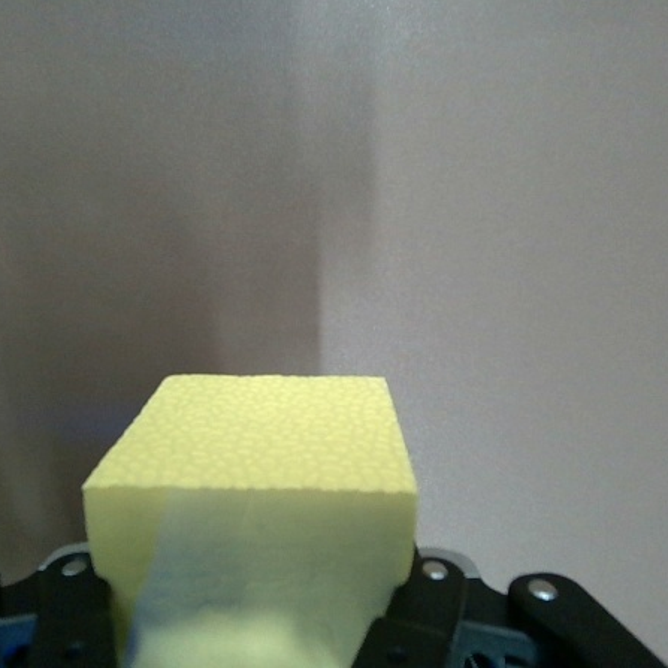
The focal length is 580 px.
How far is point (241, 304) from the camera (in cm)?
23.4
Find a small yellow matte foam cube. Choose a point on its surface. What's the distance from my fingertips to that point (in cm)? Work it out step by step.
Where the fingertips would meet: pixel (271, 534), depth ~ 16.4 cm
Small yellow matte foam cube: pixel (251, 504), depth ~ 10.1 cm
Ahead = object depth - fingertip depth = 10.1 - 16.4 = -6.3 cm
Right of the fingertips ~ 0.1 cm
Down from the fingertips ~ -2.9 cm
Straight-line distance = sqrt(ahead**2 + right**2 + down**2) = sqrt((-6.3)**2 + 0.1**2 + (-2.9)**2) = 6.9 cm
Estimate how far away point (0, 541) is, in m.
0.256
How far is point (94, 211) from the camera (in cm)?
22.3
